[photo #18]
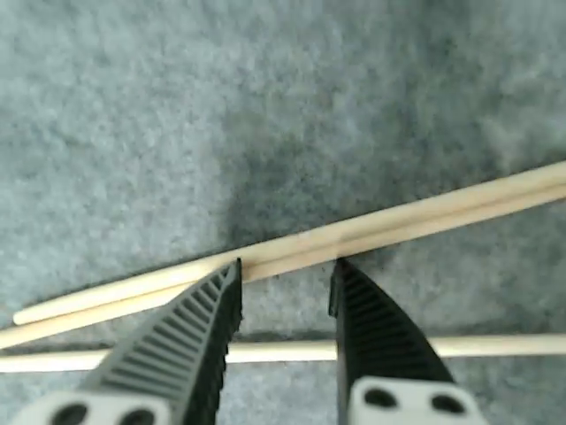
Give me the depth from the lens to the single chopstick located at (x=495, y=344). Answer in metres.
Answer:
0.139
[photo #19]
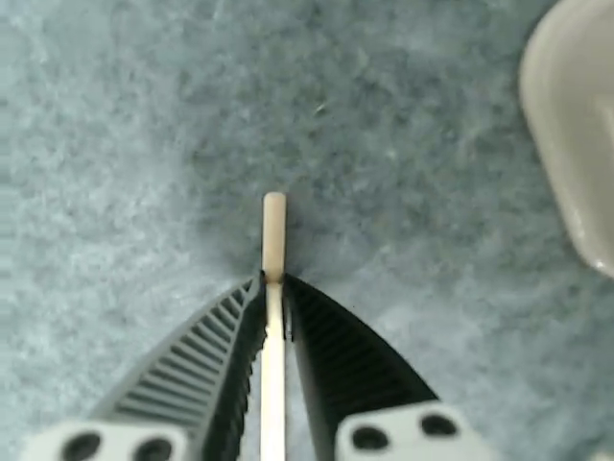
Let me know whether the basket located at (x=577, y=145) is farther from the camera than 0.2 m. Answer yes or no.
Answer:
No
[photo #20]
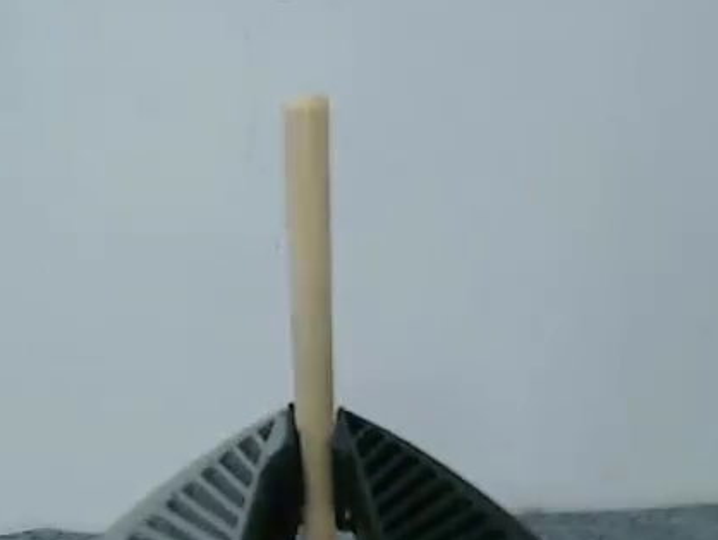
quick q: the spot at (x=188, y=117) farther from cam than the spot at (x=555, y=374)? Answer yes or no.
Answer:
No
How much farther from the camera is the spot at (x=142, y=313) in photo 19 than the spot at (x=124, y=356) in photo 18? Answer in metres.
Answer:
0.048
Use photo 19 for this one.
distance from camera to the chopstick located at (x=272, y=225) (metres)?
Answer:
0.124
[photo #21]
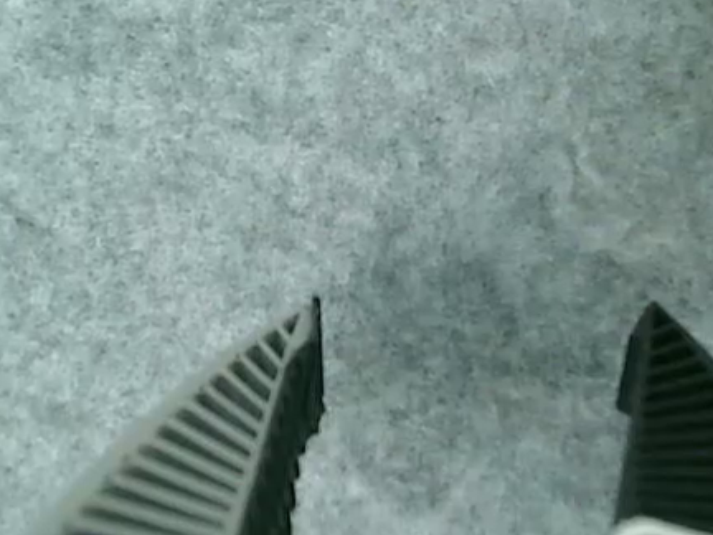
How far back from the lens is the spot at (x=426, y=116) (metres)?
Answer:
0.145
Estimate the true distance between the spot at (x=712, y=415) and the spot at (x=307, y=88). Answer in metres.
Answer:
0.093
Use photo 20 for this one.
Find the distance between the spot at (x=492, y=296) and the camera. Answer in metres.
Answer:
0.467
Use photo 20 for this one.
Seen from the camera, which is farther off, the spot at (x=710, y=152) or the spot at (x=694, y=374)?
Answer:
spot at (x=694, y=374)
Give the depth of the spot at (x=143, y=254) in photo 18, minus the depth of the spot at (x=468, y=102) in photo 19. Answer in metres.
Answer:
0.030
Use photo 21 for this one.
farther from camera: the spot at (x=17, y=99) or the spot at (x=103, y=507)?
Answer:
spot at (x=17, y=99)
